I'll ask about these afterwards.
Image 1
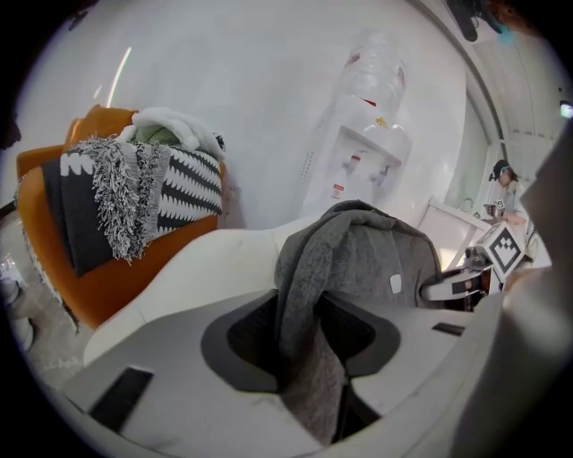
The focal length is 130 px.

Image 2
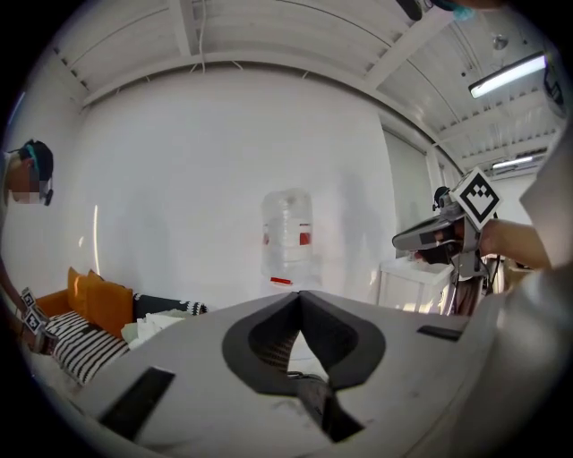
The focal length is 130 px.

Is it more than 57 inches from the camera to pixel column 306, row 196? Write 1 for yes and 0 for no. 0
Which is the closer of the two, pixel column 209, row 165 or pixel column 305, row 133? Pixel column 209, row 165.
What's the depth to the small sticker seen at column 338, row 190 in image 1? Approximately 15.0 inches.
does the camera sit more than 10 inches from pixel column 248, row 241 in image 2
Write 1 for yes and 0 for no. 1
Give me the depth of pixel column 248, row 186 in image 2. Approximately 32.1 inches.
